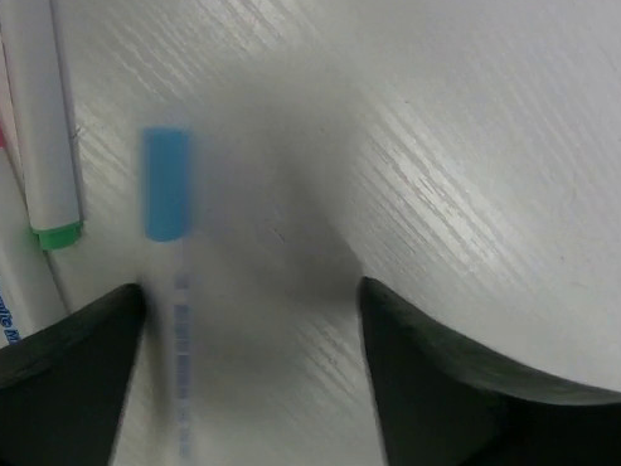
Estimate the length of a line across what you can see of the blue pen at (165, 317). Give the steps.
Real size ≈ 1.2 cm
Edge pixels: (150, 317), (191, 317)
Size in the image = 191 - 150 = 41 px
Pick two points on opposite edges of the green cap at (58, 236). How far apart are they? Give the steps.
Real size ≈ 1.1 cm
Edge pixels: (40, 240), (79, 233)
Size in the image = sqrt((79 - 40)^2 + (240 - 233)^2) = 40 px
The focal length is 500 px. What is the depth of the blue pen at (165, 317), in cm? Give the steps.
Distance from the camera = focal length * real size / size in the image = 500 * 1.2 / 41 = 14.6 cm
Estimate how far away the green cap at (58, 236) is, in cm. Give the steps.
Distance from the camera = focal length * real size / size in the image = 500 * 1.1 / 40 = 13.8 cm
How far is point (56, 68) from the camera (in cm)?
13.2
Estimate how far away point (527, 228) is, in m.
0.149
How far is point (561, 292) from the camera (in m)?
0.156
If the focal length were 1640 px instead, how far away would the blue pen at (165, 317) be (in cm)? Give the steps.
Distance from the camera = focal length * real size / size in the image = 1640 * 1.2 / 41 = 48.0 cm
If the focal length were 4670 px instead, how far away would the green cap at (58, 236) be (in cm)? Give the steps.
Distance from the camera = focal length * real size / size in the image = 4670 * 1.1 / 40 = 128.4 cm
